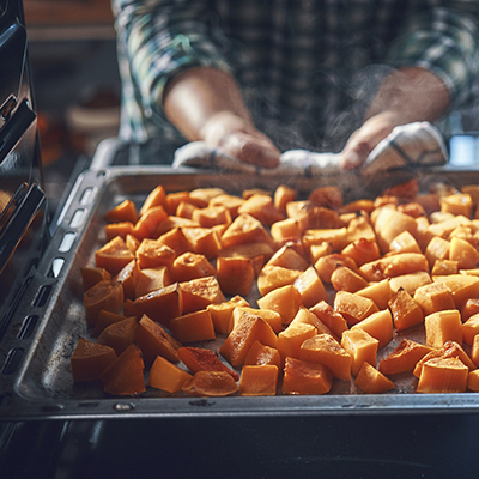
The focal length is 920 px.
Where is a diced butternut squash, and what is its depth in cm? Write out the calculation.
Pixel: (211, 384)
Edges: (183, 386), (237, 383)
Size in the image = sqrt((237 - 183)^2 + (386 - 383)^2) = 54 px
Physical size: about 3.7 cm
Depth = focal length * physical size / size in the image = 920 * 3.7 / 54 = 63.0 cm
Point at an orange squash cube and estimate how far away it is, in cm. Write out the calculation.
Pixel: (443, 376)
Edges: (418, 380), (467, 373)
Size in the image = sqrt((467 - 418)^2 + (380 - 373)^2) = 49 px
Physical size: about 3.4 cm
Depth = focal length * physical size / size in the image = 920 * 3.4 / 49 = 63.8 cm
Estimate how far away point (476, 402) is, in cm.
59.1
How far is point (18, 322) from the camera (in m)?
0.66
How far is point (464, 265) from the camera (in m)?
0.76
